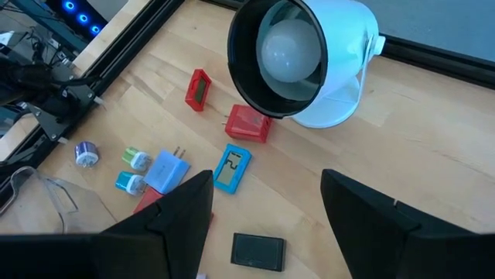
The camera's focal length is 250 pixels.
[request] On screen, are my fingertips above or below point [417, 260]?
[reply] above
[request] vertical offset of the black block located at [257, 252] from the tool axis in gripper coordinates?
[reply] 17.0 cm down
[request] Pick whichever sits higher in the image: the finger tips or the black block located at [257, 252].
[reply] the finger tips
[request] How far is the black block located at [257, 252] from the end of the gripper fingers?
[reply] 21.5 cm
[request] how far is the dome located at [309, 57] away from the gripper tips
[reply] 16.0 cm
